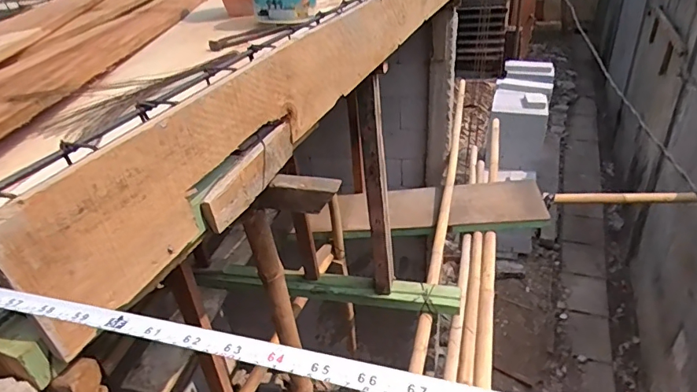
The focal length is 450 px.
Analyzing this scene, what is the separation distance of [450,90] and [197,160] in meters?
2.443

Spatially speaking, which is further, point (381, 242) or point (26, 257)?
point (381, 242)

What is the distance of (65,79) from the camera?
0.811 meters

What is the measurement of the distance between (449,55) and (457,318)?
64.67 inches

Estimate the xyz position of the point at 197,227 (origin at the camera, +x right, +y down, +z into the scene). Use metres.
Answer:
(-0.207, 0.043, 0.624)

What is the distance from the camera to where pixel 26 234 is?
1.359 ft

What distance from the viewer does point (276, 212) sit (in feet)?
2.844

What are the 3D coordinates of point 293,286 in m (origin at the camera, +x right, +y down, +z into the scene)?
(-0.255, 0.424, 2.116)

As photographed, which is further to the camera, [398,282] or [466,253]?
[466,253]

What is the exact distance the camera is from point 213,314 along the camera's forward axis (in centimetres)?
215.4

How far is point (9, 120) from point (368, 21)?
0.869 m

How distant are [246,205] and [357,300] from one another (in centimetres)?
143.4

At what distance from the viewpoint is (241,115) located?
70.6 cm

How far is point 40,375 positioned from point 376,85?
4.064 feet

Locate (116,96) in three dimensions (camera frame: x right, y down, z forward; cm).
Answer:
(-40.3, -17.3, 79.0)

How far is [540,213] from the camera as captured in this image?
2.480 m

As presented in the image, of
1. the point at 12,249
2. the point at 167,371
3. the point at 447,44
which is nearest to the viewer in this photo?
the point at 12,249

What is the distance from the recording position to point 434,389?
223 millimetres

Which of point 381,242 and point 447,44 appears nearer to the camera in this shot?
point 381,242

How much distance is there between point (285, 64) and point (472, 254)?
1.798m

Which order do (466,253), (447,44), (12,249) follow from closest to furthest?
(12,249) → (466,253) → (447,44)

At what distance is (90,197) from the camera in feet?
1.540

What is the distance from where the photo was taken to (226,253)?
2510 millimetres
